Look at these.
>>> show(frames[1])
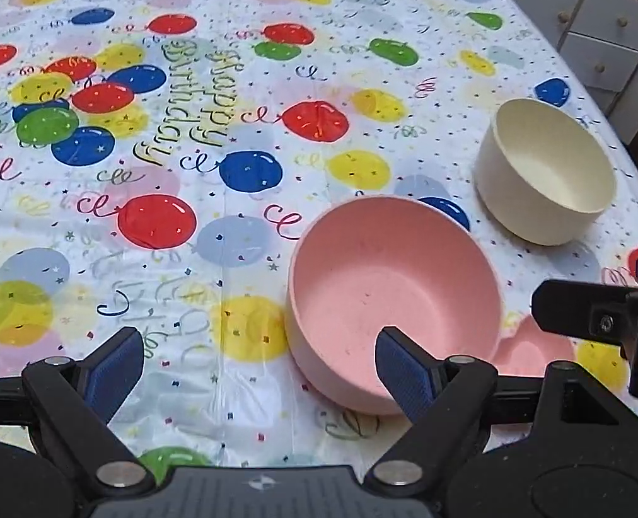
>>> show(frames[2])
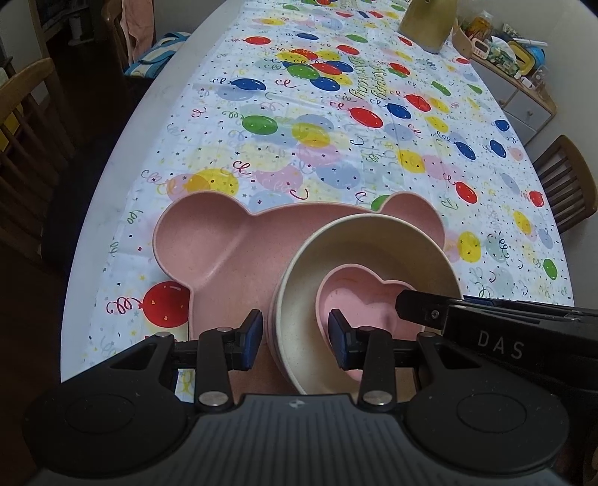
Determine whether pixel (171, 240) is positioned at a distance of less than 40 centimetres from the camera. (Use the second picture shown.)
yes
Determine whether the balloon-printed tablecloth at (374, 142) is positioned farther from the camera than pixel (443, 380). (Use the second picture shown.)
yes
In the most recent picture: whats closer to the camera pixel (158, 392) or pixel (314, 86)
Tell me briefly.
Comparing pixel (158, 392) and pixel (314, 86), the smaller distance from the camera belongs to pixel (158, 392).
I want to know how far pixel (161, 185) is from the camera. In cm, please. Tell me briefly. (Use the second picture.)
Pixel (161, 185) has a depth from the camera of 26.4 centimetres.
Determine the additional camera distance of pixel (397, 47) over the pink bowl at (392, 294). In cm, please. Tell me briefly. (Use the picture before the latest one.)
Compared with the pink bowl at (392, 294), pixel (397, 47) is farther from the lens by 15.0 centimetres.
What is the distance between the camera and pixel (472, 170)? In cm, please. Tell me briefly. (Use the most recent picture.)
Pixel (472, 170) lies at roughly 37.4 centimetres from the camera.
